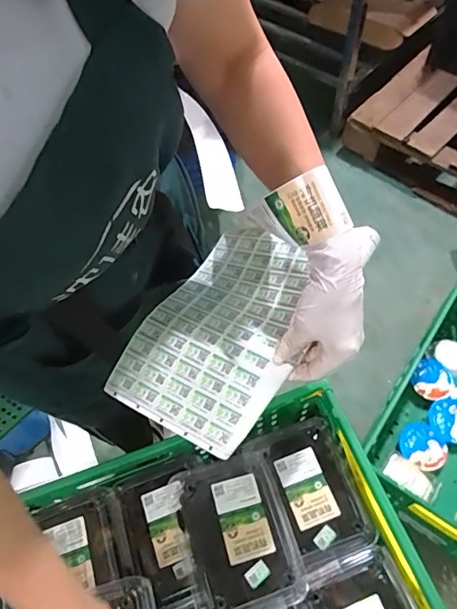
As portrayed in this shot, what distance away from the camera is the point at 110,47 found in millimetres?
255

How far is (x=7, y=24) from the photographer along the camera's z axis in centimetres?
21.3

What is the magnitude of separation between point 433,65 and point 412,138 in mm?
378

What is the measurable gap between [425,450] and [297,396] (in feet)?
2.264

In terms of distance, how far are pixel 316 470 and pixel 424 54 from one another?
1.629 meters

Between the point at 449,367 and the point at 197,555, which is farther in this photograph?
the point at 449,367

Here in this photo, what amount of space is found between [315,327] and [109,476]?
388 mm

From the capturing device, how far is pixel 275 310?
1.601 ft

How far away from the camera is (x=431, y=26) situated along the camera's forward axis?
1.670m

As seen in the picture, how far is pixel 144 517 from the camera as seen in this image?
0.601 m

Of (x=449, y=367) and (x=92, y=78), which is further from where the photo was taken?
(x=449, y=367)

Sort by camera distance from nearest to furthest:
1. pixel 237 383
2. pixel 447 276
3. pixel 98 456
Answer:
1. pixel 237 383
2. pixel 98 456
3. pixel 447 276

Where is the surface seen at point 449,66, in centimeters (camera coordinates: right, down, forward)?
(80.4, -86.8, 167.5)

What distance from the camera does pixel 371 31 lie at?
166.8 cm

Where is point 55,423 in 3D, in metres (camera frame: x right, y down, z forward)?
(-0.456, 0.315, 1.215)

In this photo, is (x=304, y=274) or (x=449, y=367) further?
(x=449, y=367)

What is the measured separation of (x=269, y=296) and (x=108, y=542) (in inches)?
14.88

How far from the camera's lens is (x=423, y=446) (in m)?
1.136

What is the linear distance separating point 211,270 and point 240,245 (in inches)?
1.83

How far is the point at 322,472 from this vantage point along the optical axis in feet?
1.993

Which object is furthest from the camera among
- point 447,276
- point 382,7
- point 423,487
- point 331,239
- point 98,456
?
point 382,7

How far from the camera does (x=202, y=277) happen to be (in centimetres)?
54.5

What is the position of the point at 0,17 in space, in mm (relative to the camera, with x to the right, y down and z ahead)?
(-104, -131, 210)
